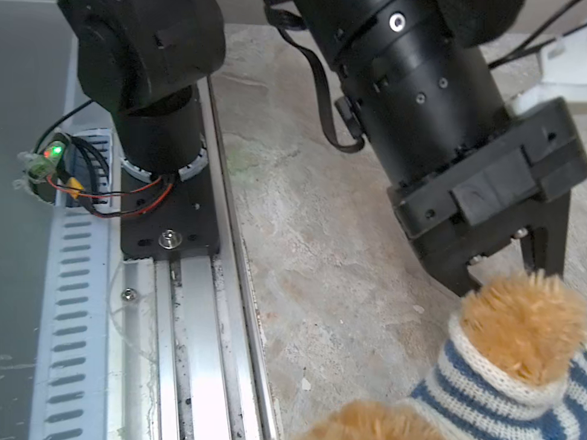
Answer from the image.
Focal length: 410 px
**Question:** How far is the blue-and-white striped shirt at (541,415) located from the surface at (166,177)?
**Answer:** 323 millimetres

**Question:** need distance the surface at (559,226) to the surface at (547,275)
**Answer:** 22 millimetres

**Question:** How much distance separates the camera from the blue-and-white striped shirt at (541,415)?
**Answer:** 140 millimetres

